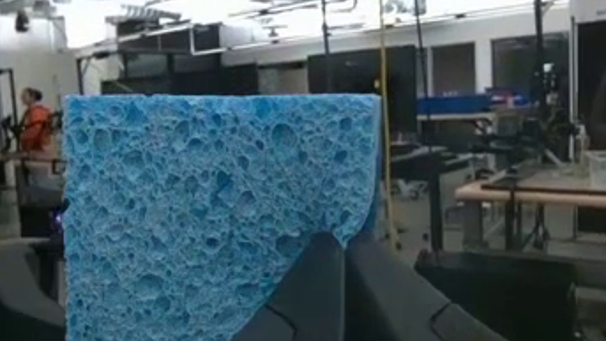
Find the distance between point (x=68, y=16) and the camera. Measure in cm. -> 522.8 cm
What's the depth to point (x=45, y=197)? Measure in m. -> 4.958 m
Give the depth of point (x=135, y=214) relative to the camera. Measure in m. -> 0.112 m
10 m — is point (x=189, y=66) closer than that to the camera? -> yes
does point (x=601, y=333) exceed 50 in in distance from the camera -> yes
